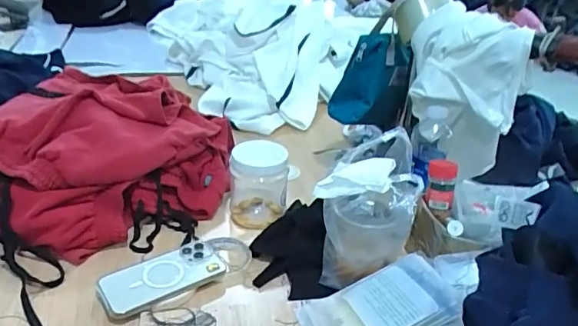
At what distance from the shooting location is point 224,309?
0.58 meters

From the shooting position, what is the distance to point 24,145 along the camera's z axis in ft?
2.39

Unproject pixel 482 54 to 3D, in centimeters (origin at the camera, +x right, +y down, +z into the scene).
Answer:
(29.6, -16.7, 72.6)

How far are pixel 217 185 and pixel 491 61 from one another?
1.598 feet

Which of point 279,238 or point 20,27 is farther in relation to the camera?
point 20,27

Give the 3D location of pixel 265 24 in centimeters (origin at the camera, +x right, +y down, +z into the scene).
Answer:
(-6.3, -37.4, 127.7)

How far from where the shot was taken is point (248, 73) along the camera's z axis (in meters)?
1.24

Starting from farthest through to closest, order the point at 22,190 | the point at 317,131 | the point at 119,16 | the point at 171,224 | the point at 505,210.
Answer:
the point at 119,16
the point at 317,131
the point at 171,224
the point at 22,190
the point at 505,210

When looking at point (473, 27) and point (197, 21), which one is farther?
point (197, 21)

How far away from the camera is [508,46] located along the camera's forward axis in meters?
0.71

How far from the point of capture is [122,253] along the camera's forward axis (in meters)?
0.71

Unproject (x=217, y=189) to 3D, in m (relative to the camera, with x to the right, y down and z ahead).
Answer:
(-0.122, 0.045, 0.811)

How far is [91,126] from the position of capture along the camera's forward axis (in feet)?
2.40

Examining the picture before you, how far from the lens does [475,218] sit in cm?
65.0

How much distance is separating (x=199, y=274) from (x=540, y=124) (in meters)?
0.66

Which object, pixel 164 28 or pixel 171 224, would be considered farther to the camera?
pixel 164 28

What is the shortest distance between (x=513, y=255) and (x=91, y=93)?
2.186ft

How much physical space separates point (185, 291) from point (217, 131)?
0.32 metres

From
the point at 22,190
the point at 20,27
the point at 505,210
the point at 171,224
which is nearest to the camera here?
the point at 505,210

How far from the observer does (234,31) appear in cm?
123.4

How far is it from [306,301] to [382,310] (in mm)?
100

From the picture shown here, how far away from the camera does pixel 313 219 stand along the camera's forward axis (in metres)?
0.76

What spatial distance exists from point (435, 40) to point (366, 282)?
412mm
